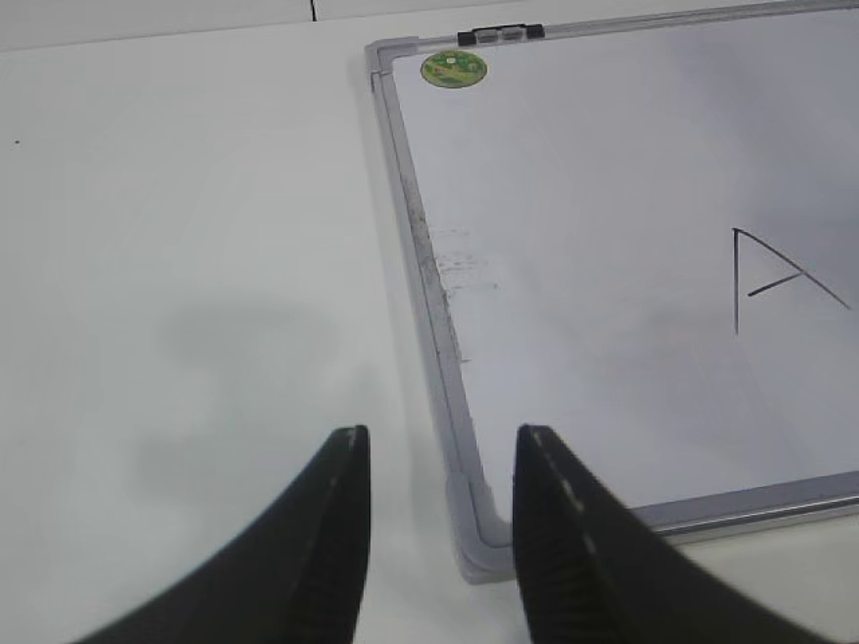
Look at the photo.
By how much should the gripper move forward to bring its tips level with the board @ x=430, y=282? (in centimeters)
Answer: About 27.8 cm, forward only.
How far is the board @ x=430, y=282 displaced sideways from the gripper fingers? (in centimeters)
Answer: 0.4 cm to the left to line up with the board @ x=430, y=282.
